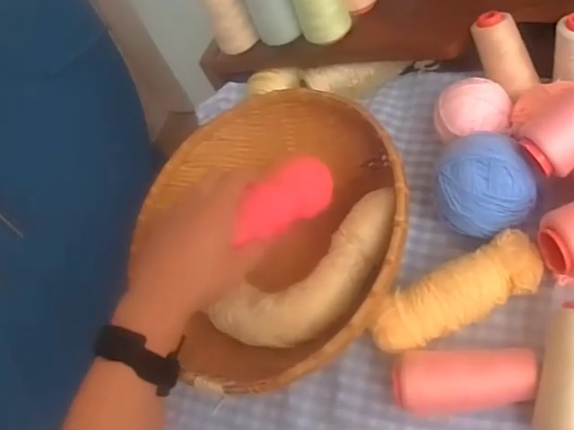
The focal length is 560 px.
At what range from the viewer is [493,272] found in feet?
1.37

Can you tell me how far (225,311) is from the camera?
502mm

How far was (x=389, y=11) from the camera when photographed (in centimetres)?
60.4

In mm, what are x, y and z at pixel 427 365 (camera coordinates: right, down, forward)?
(104, 116, 403)

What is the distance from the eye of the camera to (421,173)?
1.851 ft

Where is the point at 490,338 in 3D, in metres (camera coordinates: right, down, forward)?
(0.171, 0.106, 0.441)

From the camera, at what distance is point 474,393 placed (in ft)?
1.27

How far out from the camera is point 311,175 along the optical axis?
51.0 centimetres

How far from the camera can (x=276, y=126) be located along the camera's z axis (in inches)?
23.99

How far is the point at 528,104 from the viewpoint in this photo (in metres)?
0.48

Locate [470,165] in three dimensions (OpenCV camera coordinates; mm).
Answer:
(149, -41, 434)

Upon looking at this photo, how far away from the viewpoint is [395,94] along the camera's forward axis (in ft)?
2.06
